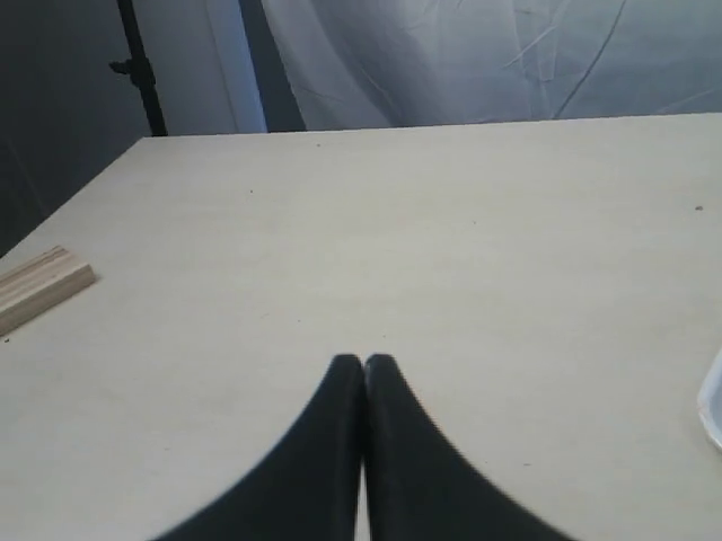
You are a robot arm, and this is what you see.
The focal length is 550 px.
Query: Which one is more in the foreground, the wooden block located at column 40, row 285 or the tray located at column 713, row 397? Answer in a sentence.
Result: Comparing the wooden block located at column 40, row 285 with the tray located at column 713, row 397, the nearer to the camera is the tray.
